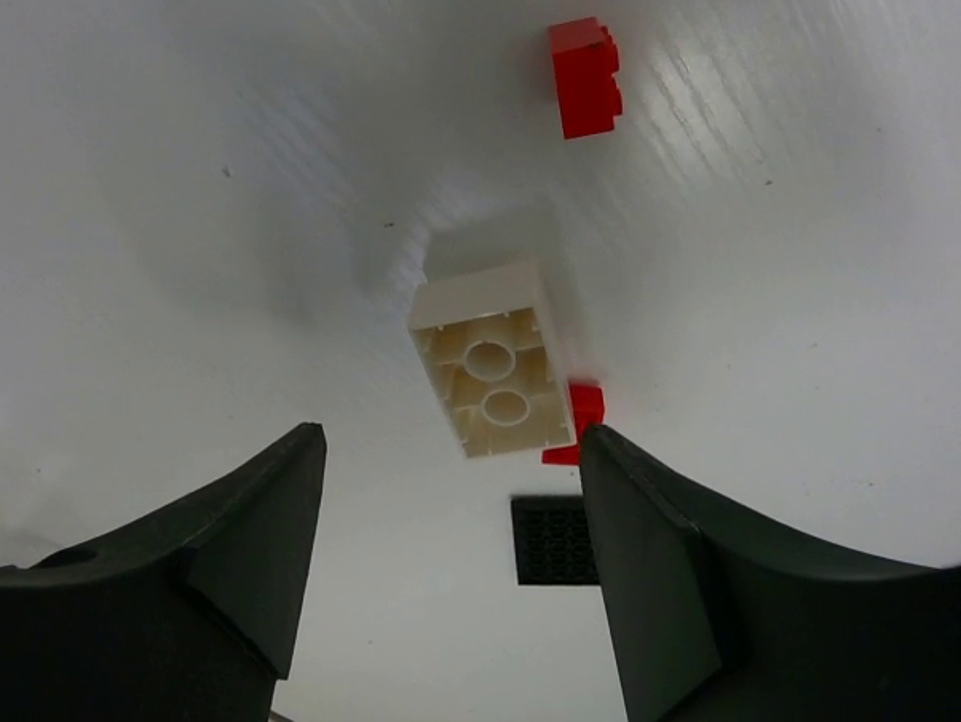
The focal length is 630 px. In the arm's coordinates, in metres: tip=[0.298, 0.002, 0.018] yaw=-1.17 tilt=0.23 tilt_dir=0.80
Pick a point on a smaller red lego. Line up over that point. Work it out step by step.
Smaller red lego: pixel (586, 395)
Where the gripper would land: (456, 393)
Error right in the image: about 0.037 m
Error up in the image: about -0.013 m
Image right, in the arm's axes = (cos(yaw), sin(yaw)) = (cos(-1.17), sin(-1.17)) = (0.390, -0.921)
Image up, in the arm's axes = (-sin(yaw), cos(yaw)) = (0.921, 0.390)
Move = error right * image right + error up * image up = 0.037 * (0.390, -0.921) + (-0.013) * (0.921, 0.390) = (0.002, -0.039) m
Target = tip + move = (0.298, 0.002) + (0.002, -0.039) = (0.300, -0.037) m
Distance to move = sqrt(0.002^2 + (-0.039)^2) = 0.039 m
Lined up already (within 0.02 m)? 0.039 >= 0.02, so no
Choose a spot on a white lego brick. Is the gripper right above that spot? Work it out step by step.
White lego brick: pixel (479, 326)
Where the gripper would land: (456, 393)
Error right in the image: about 0.006 m
Error up in the image: about 0.020 m
Image right, in the arm's axes = (cos(yaw), sin(yaw)) = (cos(-1.17), sin(-1.17)) = (0.390, -0.921)
Image up, in the arm's axes = (-sin(yaw), cos(yaw)) = (0.921, 0.390)
Move = error right * image right + error up * image up = 0.006 * (0.390, -0.921) + 0.020 * (0.921, 0.390) = (0.021, 0.002) m
Target = tip + move = (0.298, 0.002) + (0.021, 0.002) = (0.319, 0.004) m
Distance to move = sqrt(0.021^2 + 0.002^2) = 0.021 m
Lined up (within 0.02 m)? 0.021 >= 0.02, so no
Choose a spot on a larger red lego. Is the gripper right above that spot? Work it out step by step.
Larger red lego: pixel (586, 55)
Where the gripper would land: (456, 393)
Error right in the image: about 0.024 m
Error up in the image: about 0.081 m
Image right, in the arm's axes = (cos(yaw), sin(yaw)) = (cos(-1.17), sin(-1.17)) = (0.390, -0.921)
Image up, in the arm's axes = (-sin(yaw), cos(yaw)) = (0.921, 0.390)
Move = error right * image right + error up * image up = 0.024 * (0.390, -0.921) + 0.081 * (0.921, 0.390) = (0.084, 0.009) m
Target = tip + move = (0.298, 0.002) + (0.084, 0.009) = (0.382, 0.011) m
Distance to move = sqrt(0.084^2 + 0.009^2) = 0.084 m
Lined up (within 0.02 m)? 0.084 >= 0.02, so no
